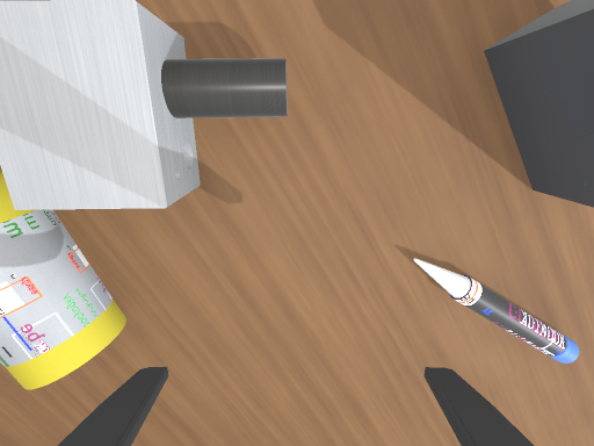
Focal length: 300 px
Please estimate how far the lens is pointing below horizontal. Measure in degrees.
72 degrees
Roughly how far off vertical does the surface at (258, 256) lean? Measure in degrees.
90 degrees
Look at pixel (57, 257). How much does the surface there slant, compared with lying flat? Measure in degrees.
82 degrees
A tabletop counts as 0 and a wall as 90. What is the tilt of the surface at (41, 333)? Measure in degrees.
32 degrees
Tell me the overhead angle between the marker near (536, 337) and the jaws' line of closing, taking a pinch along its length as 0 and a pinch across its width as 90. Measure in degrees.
32 degrees
